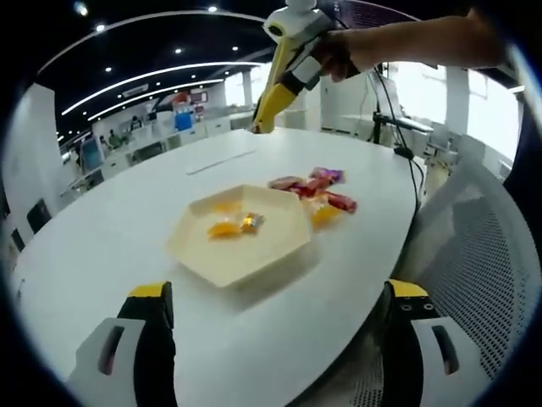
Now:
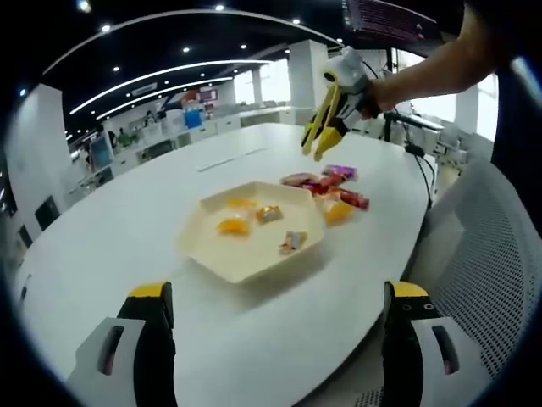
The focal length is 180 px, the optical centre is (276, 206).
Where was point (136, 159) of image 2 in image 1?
[126, 162]
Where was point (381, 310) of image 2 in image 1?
[370, 311]
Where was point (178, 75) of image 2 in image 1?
[169, 77]
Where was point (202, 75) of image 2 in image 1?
[193, 76]
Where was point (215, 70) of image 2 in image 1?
[206, 72]
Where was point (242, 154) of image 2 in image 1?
[231, 157]
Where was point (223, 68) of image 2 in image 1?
[214, 70]
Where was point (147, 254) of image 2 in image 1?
[137, 258]
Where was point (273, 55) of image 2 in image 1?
[265, 57]
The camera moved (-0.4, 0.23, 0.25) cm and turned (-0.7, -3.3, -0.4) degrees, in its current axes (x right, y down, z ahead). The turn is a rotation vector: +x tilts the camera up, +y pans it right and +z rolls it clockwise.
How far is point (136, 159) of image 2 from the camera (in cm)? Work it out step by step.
Same point in image 1: (126, 162)
Lens distortion: too large to triangulate
Depth by eye ≈ 169.2 cm
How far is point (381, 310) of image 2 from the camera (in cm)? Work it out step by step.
Same point in image 1: (370, 311)
Lens distortion: too large to triangulate
Depth by eye ≈ 14.4 cm
